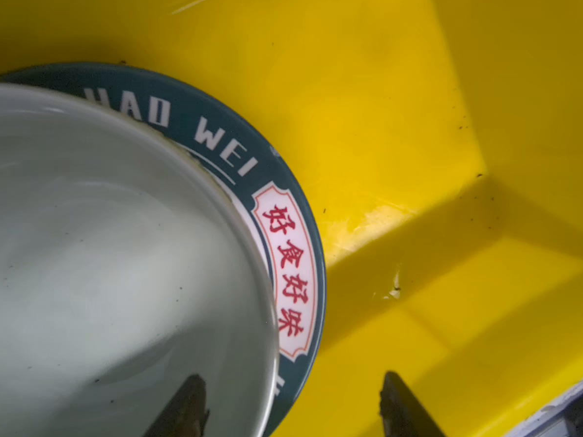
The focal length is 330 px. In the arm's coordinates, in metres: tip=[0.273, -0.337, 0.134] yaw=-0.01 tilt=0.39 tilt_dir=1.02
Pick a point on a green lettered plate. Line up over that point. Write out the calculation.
Green lettered plate: pixel (226, 148)
Spot straight below the gripper: (275, 354)
Error right in the image ≈ -0.013 m
Error up in the image ≈ 0.067 m
Image right, in the arm's axes = (cos(yaw), sin(yaw)) = (cos(-0.01), sin(-0.01)) = (1.000, -0.010)
Image up, in the arm's axes = (-sin(yaw), cos(yaw)) = (0.010, 1.000)
Move = error right × image right + error up × image up = -0.013 × (1.000, -0.010) + 0.067 × (0.010, 1.000) = (-0.012, 0.067) m
Target = tip + move = (0.273, -0.337) + (-0.012, 0.067) = (0.261, -0.270) m
Length of the move = √((-0.012)² + 0.067²) = 0.068 m
Lined up before moving (within 0.02 m)? 0.068 ≥ 0.02, so no
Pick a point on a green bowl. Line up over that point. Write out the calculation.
Green bowl: pixel (22, 240)
Spot straight below the gripper: (275, 354)
Error right in the image ≈ -0.100 m
Error up in the image ≈ 0.030 m
Image right, in the arm's axes = (cos(yaw), sin(yaw)) = (cos(-0.01), sin(-0.01)) = (1.000, -0.010)
Image up, in the arm's axes = (-sin(yaw), cos(yaw)) = (0.010, 1.000)
Move = error right × image right + error up × image up = -0.100 × (1.000, -0.010) + 0.030 × (0.010, 1.000) = (-0.100, 0.031) m
Target = tip + move = (0.273, -0.337) + (-0.100, 0.031) = (0.173, -0.306) m
Length of the move = √((-0.100)² + 0.031²) = 0.105 m
Lined up before moving (within 0.02 m)? 0.105 ≥ 0.02, so no
